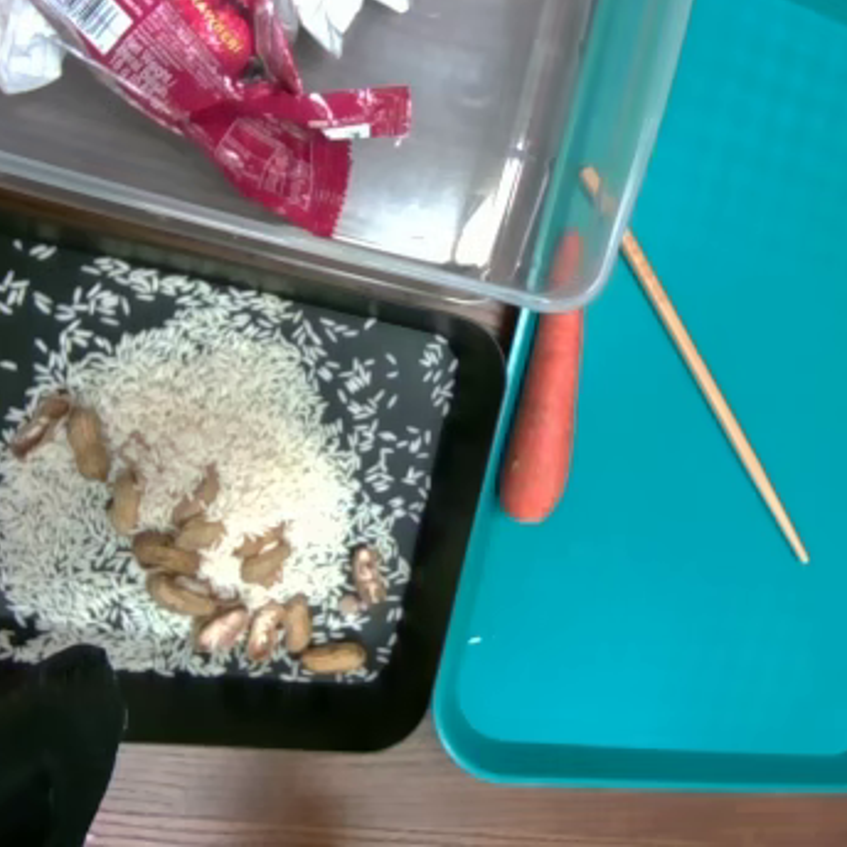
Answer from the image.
Input: From the viewpoint of someone looking back toward the camera, is the teal tray located at <673, 661> on their left or right?
Output: left
Input: Along the camera's left-right direction, which way would the red wrapper located at <173, 23> have to move to get closer to the chopstick located at <589, 173>: left or right?
Output: right
Input: Where should a text box go to avoid covering the chopstick located at <589, 173>, left or right?
Output: left
Input: Should I advise someone starting from the red wrapper located at <173, 23> to search to the right in the image for the carrot located at <535, 473>?
Output: yes
